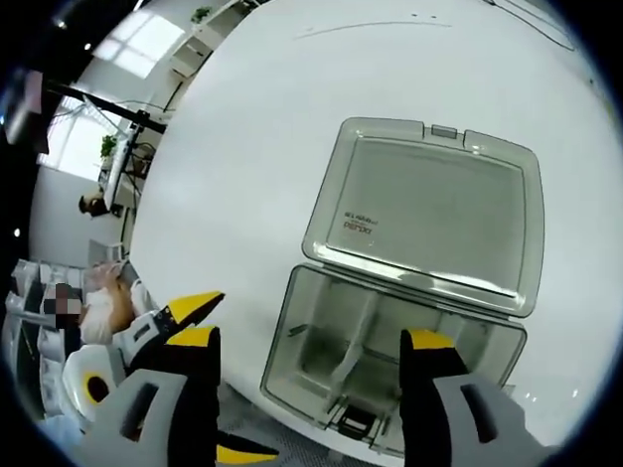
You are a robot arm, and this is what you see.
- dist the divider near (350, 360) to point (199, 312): 5 inches
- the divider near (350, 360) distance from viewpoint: 6 inches
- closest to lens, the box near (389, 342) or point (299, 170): the box near (389, 342)
